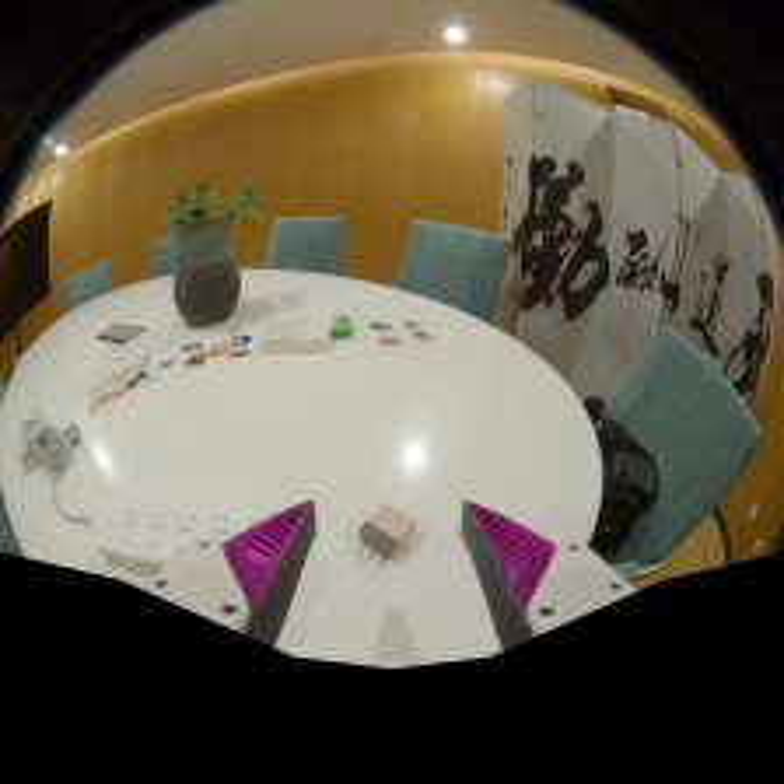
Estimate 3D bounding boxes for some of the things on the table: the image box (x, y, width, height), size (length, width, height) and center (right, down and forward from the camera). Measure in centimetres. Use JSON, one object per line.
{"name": "beige power adapter", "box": [360, 504, 56, 56], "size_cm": [4.1, 4.1, 3.2], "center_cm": [-0.3, 13.9, 28.2]}

